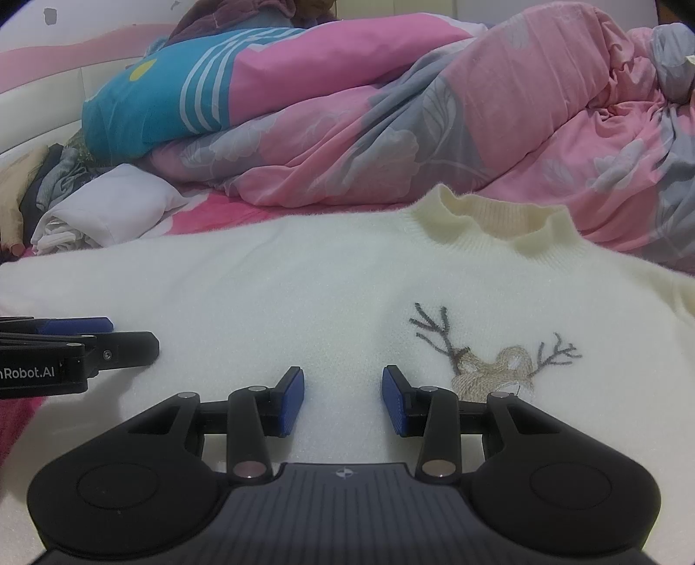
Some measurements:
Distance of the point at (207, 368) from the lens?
15.4 centimeters.

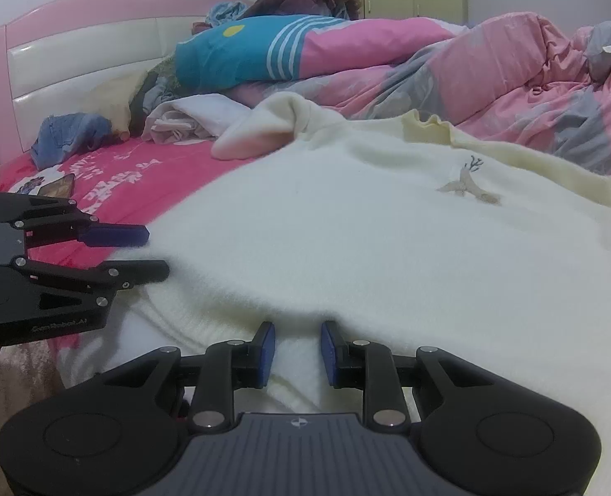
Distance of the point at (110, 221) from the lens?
28.5 centimeters.

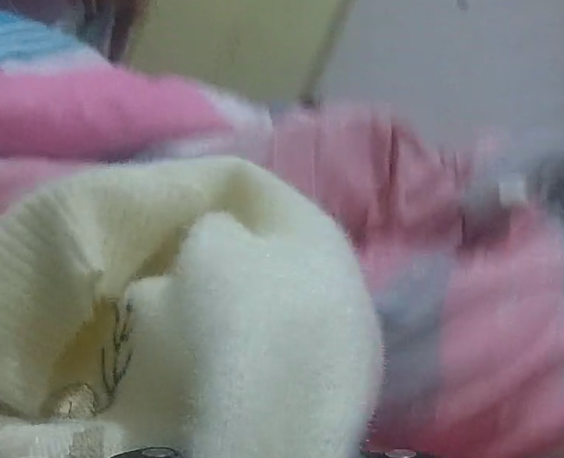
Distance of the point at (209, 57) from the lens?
220.1 centimeters.

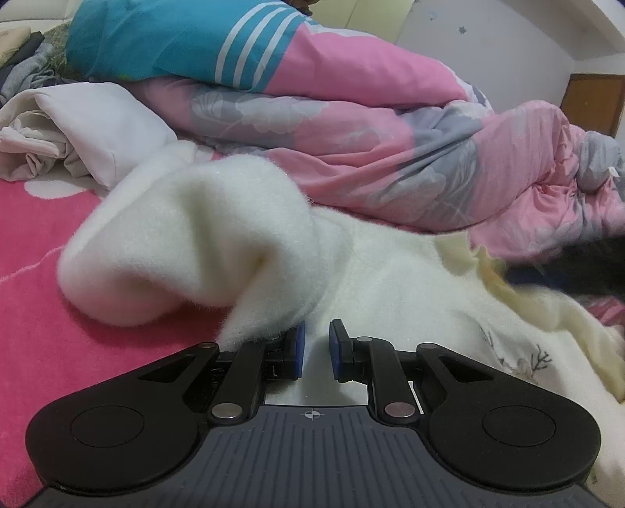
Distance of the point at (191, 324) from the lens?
13.2 centimeters.

